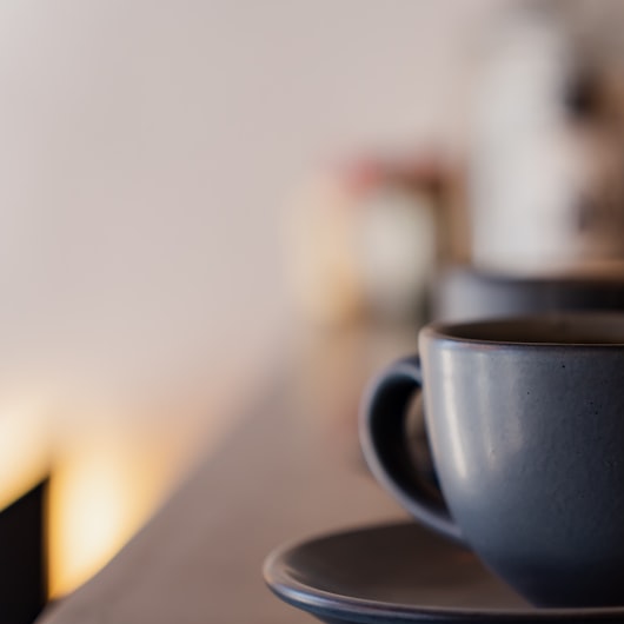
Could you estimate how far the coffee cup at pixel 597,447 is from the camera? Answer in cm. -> 48.7 centimeters
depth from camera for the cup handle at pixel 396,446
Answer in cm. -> 54.9 centimeters
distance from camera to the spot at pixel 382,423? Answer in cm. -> 54.7 centimeters
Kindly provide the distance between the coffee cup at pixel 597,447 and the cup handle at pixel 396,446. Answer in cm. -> 8.1 centimeters
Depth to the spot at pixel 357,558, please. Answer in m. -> 0.553 meters
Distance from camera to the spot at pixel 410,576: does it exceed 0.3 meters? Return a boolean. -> True
